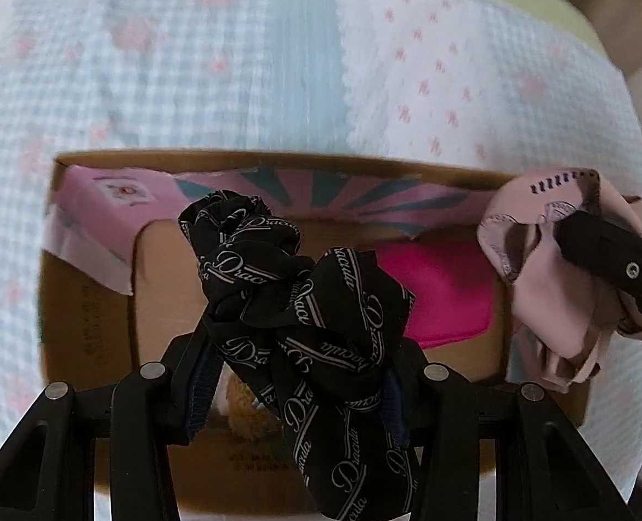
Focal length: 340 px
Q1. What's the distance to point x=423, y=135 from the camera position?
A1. Its depth is about 263 mm.

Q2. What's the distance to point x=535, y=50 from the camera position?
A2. Its depth is about 308 mm.

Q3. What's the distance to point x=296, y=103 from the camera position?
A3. Its depth is about 249 mm.

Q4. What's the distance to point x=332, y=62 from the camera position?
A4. Its depth is about 258 mm.

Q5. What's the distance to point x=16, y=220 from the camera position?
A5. Its depth is about 200 mm.

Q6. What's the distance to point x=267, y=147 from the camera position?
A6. Its depth is about 241 mm.

